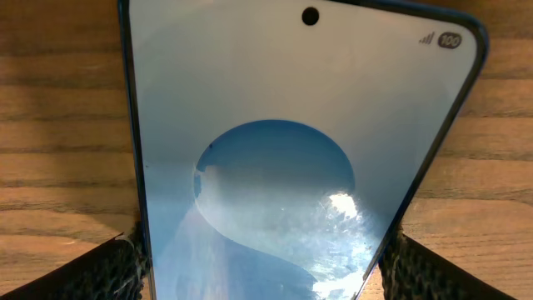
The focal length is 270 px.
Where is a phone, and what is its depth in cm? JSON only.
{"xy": [296, 95], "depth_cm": 6.2}
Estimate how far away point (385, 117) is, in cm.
6.5
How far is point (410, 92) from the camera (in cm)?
6.1
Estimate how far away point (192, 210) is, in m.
0.082
